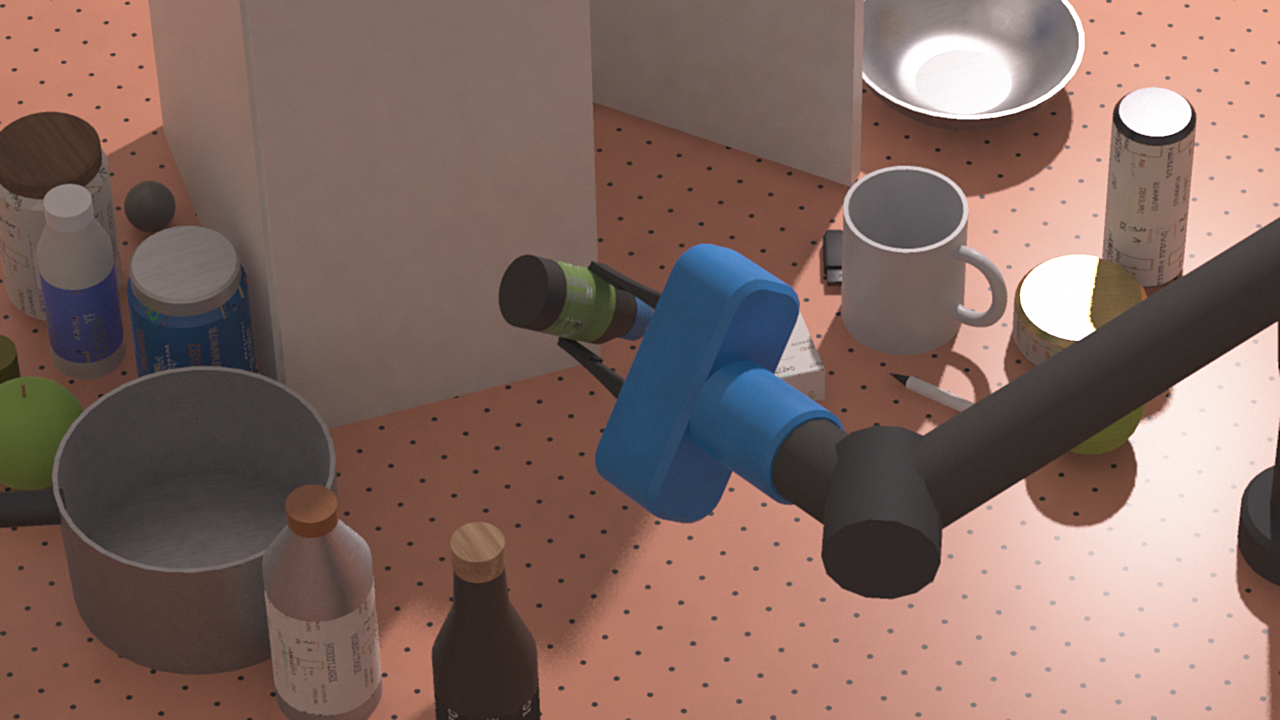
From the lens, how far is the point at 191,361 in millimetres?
2959

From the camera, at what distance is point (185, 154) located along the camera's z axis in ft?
10.304

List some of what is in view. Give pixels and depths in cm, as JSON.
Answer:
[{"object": "jar", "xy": [189, 302], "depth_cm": 292.8}, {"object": "ball", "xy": [149, 206], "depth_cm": 312.5}]

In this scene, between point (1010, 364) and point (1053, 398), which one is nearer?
point (1053, 398)

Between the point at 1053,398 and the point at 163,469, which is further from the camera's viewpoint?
the point at 163,469

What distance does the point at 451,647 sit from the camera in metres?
2.679

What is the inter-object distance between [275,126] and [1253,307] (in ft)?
1.936

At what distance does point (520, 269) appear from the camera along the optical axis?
281.6 cm

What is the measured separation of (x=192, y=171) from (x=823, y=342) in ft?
1.411

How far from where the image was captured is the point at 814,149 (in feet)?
10.356

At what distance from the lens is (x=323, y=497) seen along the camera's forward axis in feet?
9.033

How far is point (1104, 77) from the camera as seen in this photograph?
3.240 metres

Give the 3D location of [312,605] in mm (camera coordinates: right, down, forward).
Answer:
(-190, 142, 2765)

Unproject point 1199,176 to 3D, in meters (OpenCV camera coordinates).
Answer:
(0.371, -0.122, 3.170)

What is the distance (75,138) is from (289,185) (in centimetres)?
22.4

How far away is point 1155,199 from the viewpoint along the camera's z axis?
3036 millimetres

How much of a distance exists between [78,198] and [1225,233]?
0.750 metres

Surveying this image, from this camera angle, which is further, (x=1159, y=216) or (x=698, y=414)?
(x=1159, y=216)
